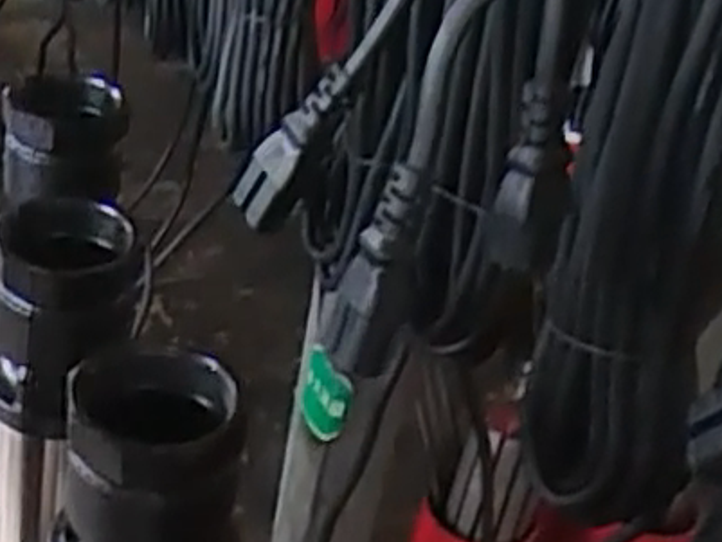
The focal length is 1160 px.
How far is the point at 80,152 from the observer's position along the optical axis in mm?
526

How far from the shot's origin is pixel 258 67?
705mm

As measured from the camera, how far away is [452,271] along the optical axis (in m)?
0.55

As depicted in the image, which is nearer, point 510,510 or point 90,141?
point 90,141

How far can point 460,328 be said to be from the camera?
568mm

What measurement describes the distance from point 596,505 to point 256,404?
0.56m

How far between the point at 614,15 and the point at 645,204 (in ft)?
0.24

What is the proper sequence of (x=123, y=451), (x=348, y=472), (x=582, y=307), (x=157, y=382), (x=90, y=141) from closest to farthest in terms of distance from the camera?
(x=123, y=451) → (x=157, y=382) → (x=582, y=307) → (x=90, y=141) → (x=348, y=472)

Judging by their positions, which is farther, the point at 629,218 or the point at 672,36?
the point at 629,218

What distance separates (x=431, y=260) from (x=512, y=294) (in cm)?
4.0

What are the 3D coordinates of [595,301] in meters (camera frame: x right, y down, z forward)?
(0.088, 0.011, 0.463)

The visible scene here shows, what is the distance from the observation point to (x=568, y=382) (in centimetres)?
48.9

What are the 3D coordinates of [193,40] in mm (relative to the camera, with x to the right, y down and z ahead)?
(-124, -172, 856)

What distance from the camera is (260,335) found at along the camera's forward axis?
1.09 metres

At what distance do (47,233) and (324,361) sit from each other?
0.29 metres

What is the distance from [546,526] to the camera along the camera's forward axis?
77.5cm

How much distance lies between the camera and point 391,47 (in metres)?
0.51

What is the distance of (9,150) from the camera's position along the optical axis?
1.669ft

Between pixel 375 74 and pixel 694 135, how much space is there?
6.36 inches

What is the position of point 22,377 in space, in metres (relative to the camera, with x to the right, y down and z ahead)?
(-0.127, 0.040, 0.425)

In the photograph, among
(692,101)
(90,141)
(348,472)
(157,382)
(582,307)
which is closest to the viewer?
(157,382)

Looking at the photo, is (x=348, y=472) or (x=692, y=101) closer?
(x=692, y=101)

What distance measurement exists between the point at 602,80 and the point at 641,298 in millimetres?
86
